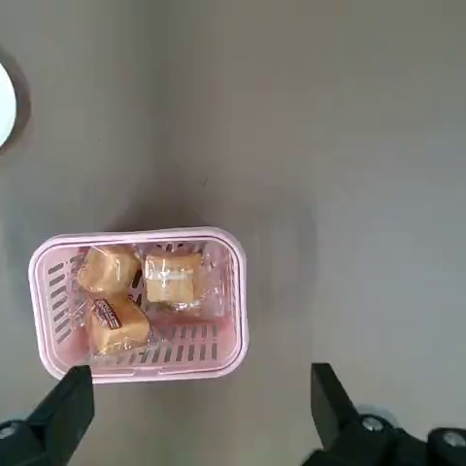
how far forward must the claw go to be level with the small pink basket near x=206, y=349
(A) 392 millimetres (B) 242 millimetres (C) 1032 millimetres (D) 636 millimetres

A

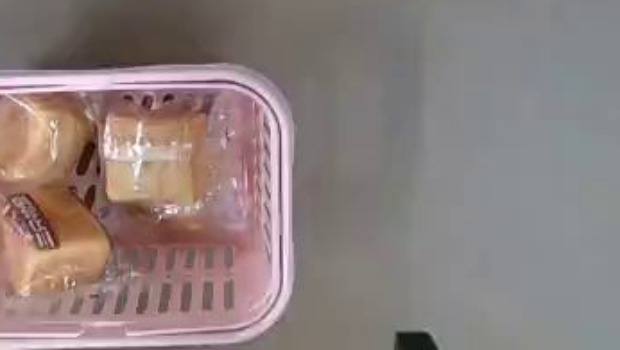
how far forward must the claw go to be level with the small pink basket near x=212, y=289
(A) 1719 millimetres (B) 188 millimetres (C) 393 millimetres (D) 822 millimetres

C

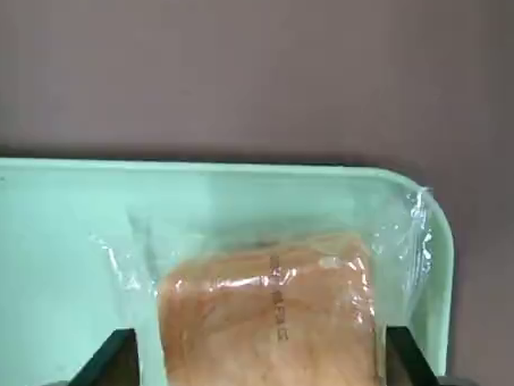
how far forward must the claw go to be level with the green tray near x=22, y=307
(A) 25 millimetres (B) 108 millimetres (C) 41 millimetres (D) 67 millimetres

C

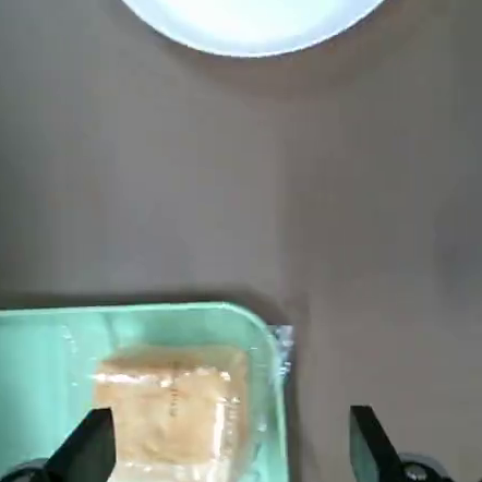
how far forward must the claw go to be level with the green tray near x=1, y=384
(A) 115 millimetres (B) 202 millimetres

A

